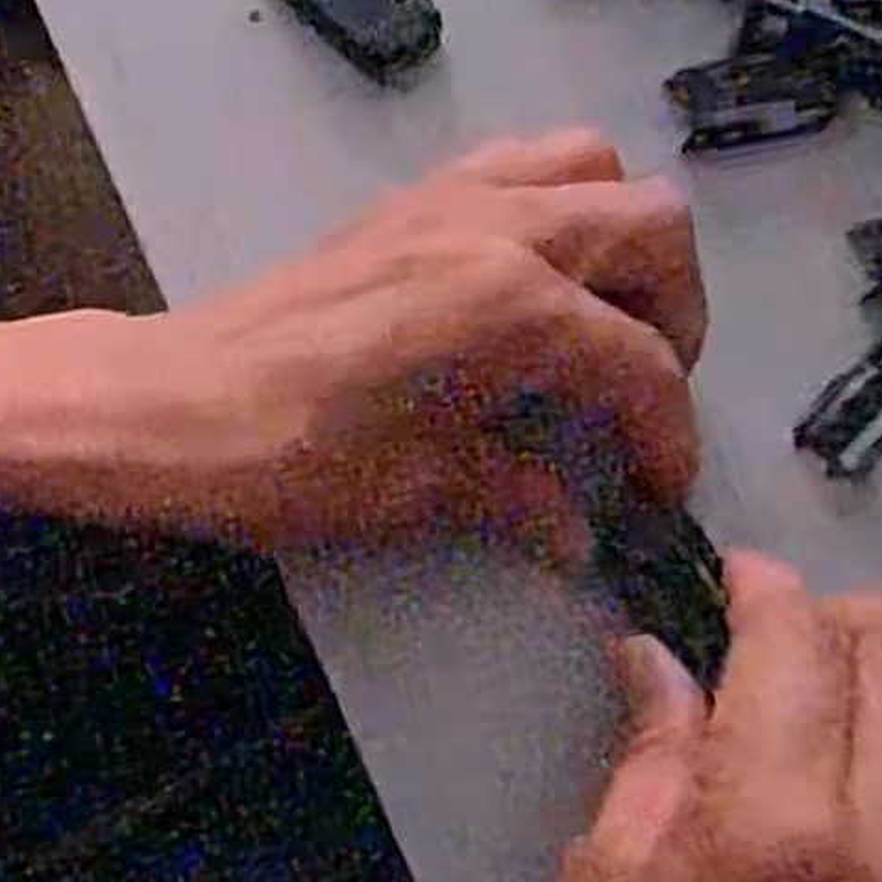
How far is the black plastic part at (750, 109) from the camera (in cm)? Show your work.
Edge pixels: (680, 114), (831, 83)
Actual span ≈ 3.7 cm
Span in pixels = √((831 − 680)² + (114 − 83)²) = 154 px
Focal length ≈ 1420 px
Distance = focal length × actual span / span in pixels = 1420 × 3.7 / 154 = 34.1 cm
